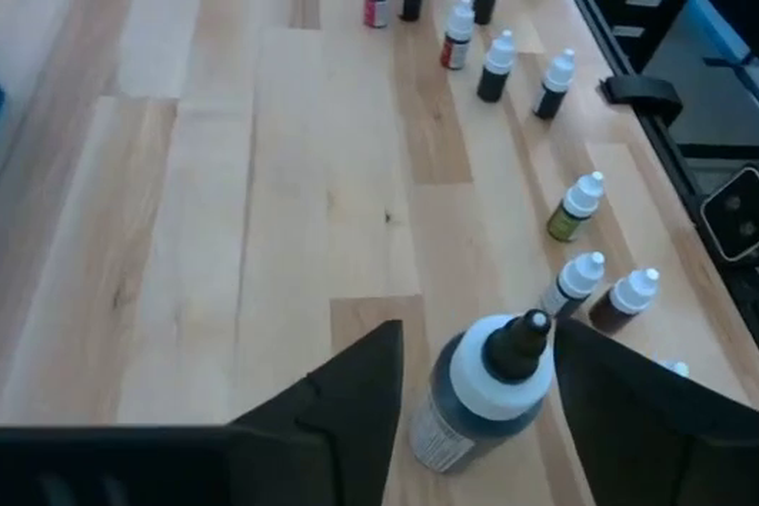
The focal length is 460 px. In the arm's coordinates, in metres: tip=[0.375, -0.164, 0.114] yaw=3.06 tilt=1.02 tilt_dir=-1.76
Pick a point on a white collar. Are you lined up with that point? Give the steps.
White collar: at (479, 408)
Where the gripper would land if it went straight down: (464, 377)
Error right in the picture ≈ 0.006 m
Error up in the picture ≈ -0.007 m
Picture right, in the arm's axes = (cos(yaw), sin(yaw)) = (cos(3.06), sin(3.06)) = (-0.997, 0.082)
Picture up, in the arm's axes = (-sin(yaw), cos(yaw)) = (-0.082, -0.997)
Move = error right * picture right + error up * picture up = 0.006 * (-0.997, 0.082) + (-0.007) * (-0.082, -0.997) = (-0.005, 0.007) m
Target = tip + move = (0.375, -0.164) + (-0.005, 0.007) = (0.370, -0.157) m
Length of the move = sqrt((-0.005)^2 + 0.007^2) = 0.009 m
Lined up (within 0.02 m)? 0.009 < 0.02, so yes
